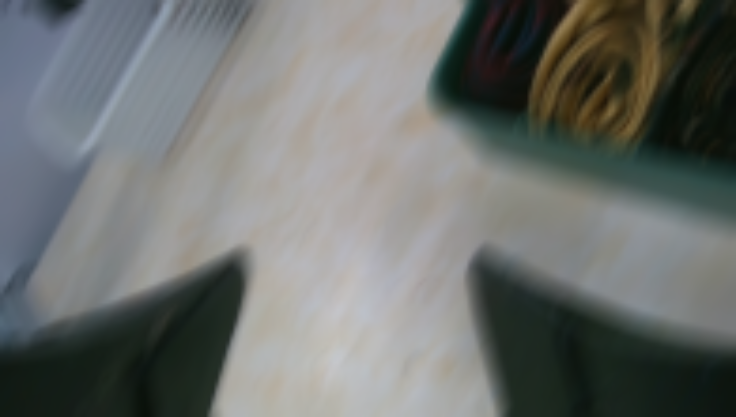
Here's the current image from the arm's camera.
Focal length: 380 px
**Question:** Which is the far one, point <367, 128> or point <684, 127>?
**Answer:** Point <367, 128>.

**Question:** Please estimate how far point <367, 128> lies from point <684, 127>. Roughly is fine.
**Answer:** 243 mm.

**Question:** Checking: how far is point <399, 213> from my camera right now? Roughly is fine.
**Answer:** 321 mm.

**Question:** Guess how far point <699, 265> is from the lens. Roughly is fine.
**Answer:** 215 mm.

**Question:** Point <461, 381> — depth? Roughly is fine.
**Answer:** 259 mm.

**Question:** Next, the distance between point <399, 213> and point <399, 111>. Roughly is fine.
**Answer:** 99 mm.

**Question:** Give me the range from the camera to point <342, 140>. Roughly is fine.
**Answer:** 375 mm.

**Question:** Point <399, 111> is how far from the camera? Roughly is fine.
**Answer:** 351 mm.

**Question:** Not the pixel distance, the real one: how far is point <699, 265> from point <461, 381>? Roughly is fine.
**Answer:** 161 mm.

